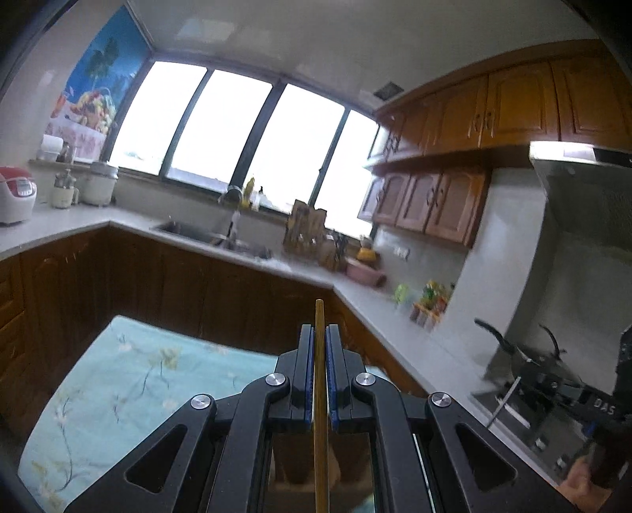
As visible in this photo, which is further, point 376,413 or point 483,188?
point 483,188

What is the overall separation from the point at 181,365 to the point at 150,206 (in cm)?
171.0

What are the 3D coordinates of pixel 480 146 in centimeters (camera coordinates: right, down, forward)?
(69.9, -53.6, 78.7)

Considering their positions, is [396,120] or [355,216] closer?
[396,120]

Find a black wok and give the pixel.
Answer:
[525,355]

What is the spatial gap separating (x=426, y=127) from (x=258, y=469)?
5.147ft

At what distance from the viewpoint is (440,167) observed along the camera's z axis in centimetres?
118.4

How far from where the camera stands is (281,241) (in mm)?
1868

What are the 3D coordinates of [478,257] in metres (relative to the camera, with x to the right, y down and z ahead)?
(0.713, -0.056, 0.926)

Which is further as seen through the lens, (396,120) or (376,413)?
(396,120)

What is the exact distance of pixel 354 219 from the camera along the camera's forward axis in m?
2.194

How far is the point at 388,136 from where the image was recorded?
1.572 meters

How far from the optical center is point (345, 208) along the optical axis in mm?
2151

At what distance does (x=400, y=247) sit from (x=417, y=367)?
1221 millimetres

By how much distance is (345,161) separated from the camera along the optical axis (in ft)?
6.682

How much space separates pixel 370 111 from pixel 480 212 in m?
1.634

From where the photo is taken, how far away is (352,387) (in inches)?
3.25

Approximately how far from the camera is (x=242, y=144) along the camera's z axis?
1.749 metres
